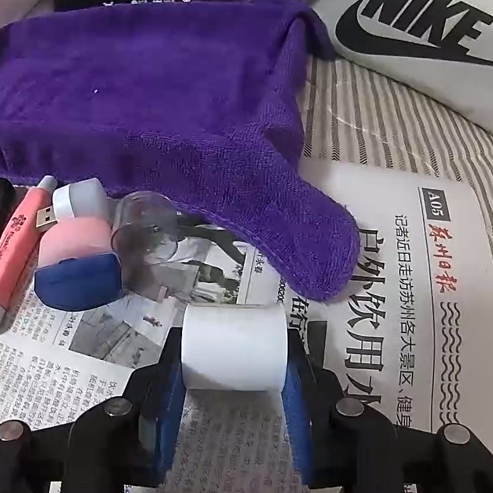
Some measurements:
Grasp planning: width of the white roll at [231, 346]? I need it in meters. About 0.031 m, judging by the image.
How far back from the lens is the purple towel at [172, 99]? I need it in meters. Approximately 0.216 m.
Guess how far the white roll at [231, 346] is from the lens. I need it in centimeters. About 10.1 cm.
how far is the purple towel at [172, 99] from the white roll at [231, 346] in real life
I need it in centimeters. 17.4 cm or so.
